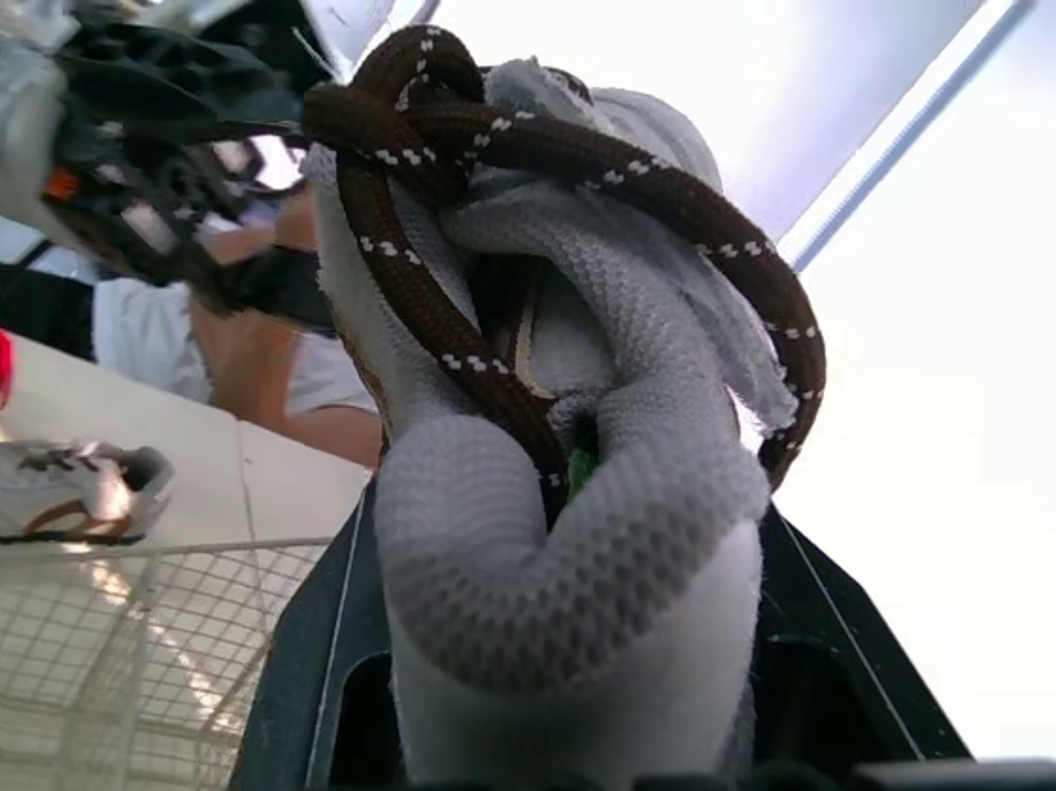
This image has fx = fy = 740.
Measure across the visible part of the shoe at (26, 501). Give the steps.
Real span ≈ 6.1 cm
Opposite edges: (26, 541), (27, 445)
Apparent span = √((27 − 26)² + (541 − 445)²) = 96 px
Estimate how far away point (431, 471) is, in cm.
6.1
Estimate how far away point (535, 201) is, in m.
0.071
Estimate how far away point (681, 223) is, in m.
0.068
